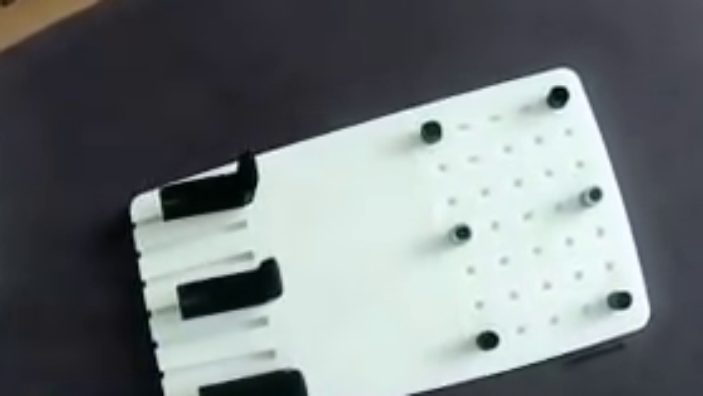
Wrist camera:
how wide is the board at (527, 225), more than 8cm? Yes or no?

Yes

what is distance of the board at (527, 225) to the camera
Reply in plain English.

The distance between the lens and the board at (527, 225) is 11.0in.

